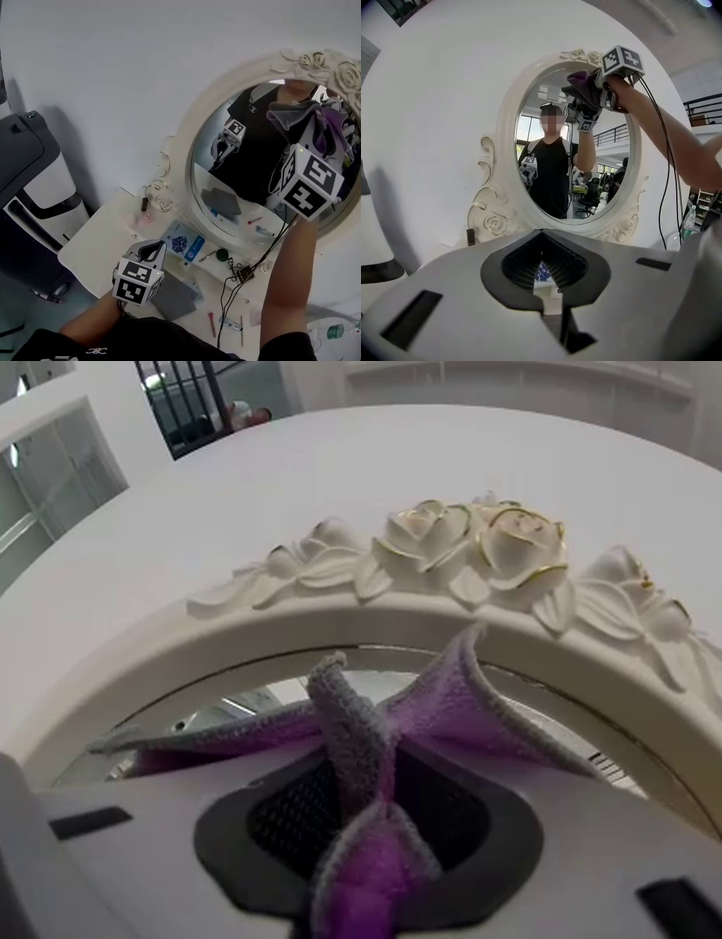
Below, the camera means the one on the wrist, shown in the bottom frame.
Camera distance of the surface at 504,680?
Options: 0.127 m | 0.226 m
0.127 m
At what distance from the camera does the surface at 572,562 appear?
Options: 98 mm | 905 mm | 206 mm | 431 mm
98 mm
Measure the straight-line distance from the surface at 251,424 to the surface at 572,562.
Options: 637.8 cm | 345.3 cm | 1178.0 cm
345.3 cm
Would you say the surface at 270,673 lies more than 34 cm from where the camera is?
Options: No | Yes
No
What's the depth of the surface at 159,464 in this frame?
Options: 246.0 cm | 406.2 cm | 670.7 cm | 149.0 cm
149.0 cm
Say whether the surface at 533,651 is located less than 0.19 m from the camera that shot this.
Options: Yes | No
Yes
